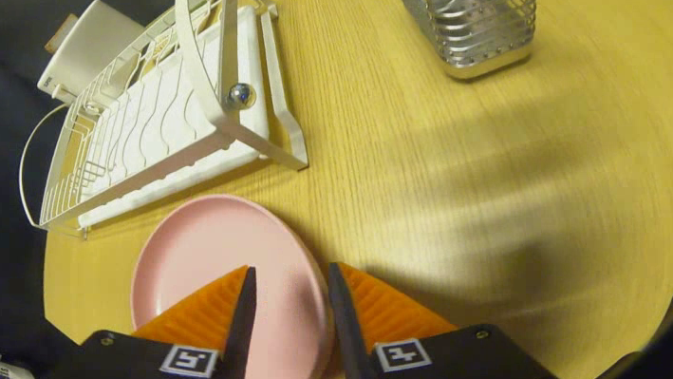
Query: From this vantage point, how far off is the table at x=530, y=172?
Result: About 6.2 inches.
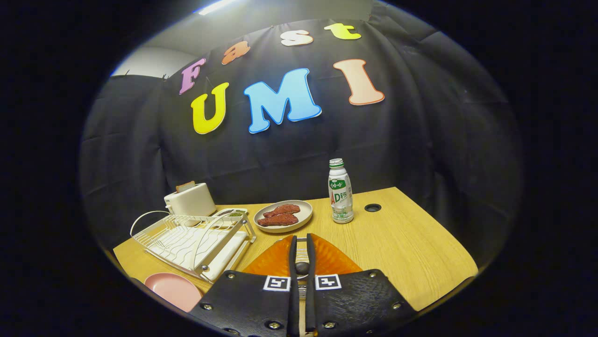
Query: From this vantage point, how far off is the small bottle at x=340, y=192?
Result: About 14.8 inches.
